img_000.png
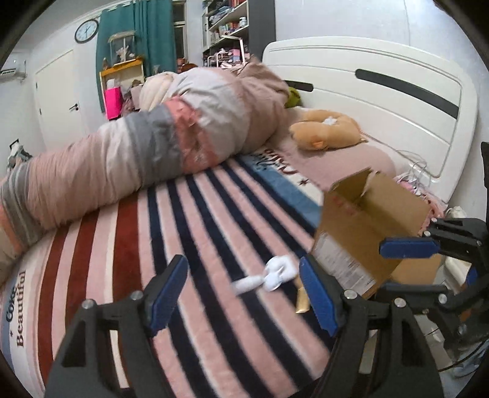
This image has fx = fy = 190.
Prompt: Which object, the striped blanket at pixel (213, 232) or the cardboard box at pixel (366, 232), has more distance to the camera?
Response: The striped blanket.

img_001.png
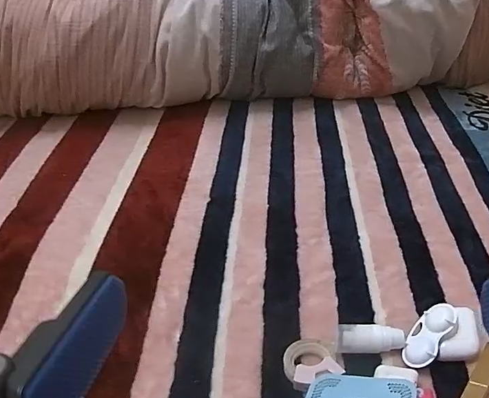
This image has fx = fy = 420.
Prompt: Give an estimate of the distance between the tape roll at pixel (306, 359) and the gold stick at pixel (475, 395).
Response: It's about 140 mm.

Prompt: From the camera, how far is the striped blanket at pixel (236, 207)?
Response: Looks like 488 mm.

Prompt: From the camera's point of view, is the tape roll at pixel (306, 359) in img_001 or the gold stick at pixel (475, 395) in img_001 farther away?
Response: The farther one is the tape roll.

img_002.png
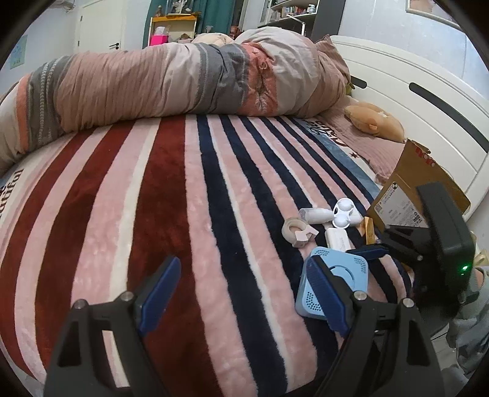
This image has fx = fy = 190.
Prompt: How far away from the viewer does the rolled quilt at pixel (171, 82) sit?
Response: About 384 mm from the camera.

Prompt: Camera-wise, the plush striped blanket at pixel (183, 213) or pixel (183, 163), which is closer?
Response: Going with the plush striped blanket at pixel (183, 213).

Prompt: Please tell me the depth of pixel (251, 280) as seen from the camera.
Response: Estimated at 195 mm.

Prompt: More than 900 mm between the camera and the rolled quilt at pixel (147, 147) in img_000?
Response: no

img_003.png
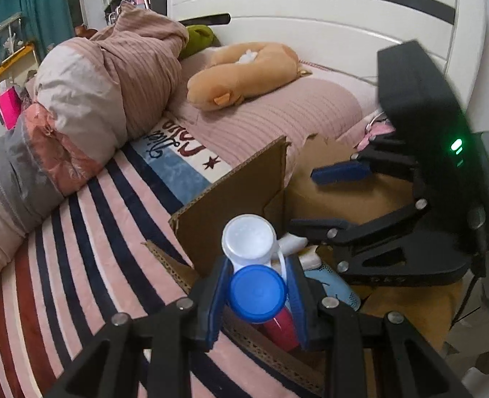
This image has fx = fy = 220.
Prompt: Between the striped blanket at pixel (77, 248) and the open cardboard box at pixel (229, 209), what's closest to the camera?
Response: The open cardboard box is closer.

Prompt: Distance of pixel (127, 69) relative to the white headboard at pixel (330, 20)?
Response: It's about 567 mm.

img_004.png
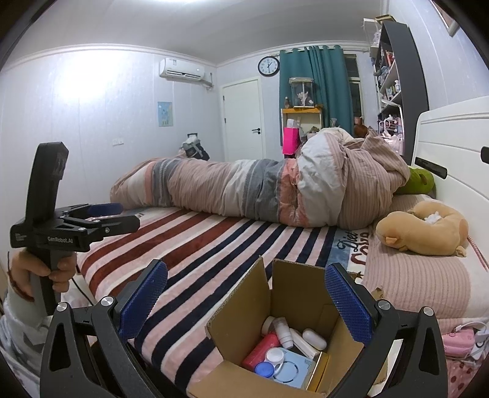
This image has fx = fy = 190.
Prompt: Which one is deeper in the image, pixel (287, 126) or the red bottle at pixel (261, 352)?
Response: It's pixel (287, 126).

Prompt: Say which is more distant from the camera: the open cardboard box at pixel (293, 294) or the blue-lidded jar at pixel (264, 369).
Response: Probably the open cardboard box.

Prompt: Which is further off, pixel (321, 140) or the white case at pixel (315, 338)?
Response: Pixel (321, 140) is further away.

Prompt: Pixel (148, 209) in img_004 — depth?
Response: I'd estimate 1004 mm.

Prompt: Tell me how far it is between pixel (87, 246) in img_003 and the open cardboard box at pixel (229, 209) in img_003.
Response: I'd say 347 mm.

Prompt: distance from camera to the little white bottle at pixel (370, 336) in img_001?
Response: It's roughly 322 mm from the lens.

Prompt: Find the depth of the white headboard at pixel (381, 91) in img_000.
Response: Around 529 mm.

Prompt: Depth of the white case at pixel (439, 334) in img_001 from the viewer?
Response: Roughly 308 mm.

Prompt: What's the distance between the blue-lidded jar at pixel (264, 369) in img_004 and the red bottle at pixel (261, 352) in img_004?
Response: It's about 38 mm.

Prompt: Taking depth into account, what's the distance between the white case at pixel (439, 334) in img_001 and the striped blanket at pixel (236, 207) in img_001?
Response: 265 mm or so.

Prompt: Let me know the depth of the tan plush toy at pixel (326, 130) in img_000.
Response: About 550 mm from the camera.

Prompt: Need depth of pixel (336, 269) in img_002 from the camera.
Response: Looks like 181 mm.

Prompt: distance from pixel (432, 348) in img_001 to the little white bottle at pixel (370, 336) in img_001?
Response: I'd say 52 mm.

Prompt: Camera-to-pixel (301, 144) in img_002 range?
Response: That's 492 mm.

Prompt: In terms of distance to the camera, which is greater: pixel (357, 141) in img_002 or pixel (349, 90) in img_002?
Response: Pixel (349, 90) in img_002.

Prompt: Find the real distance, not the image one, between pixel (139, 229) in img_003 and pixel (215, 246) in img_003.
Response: Around 234 mm, point to point.

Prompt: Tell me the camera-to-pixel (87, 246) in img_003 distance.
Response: It's roughly 348 mm from the lens.

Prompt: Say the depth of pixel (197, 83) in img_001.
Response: Looks like 625 mm.

